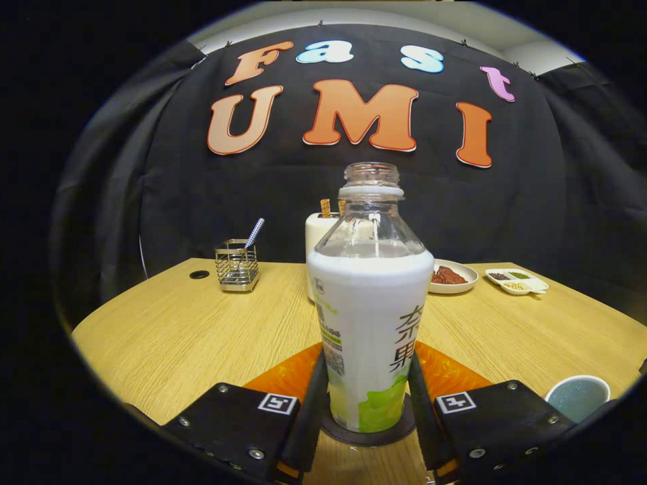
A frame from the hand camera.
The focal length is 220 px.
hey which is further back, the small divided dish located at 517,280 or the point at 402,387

the small divided dish located at 517,280

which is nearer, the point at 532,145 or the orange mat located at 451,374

the orange mat located at 451,374

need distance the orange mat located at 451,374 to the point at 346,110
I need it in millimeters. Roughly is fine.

about 719 millimeters

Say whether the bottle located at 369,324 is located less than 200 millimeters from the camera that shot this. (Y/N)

Y

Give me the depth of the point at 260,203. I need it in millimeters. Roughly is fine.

about 643 millimeters

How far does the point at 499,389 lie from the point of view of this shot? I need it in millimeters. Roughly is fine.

about 48 millimeters

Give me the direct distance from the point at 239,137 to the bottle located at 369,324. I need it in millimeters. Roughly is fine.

about 738 millimeters

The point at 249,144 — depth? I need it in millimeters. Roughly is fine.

about 607 millimeters

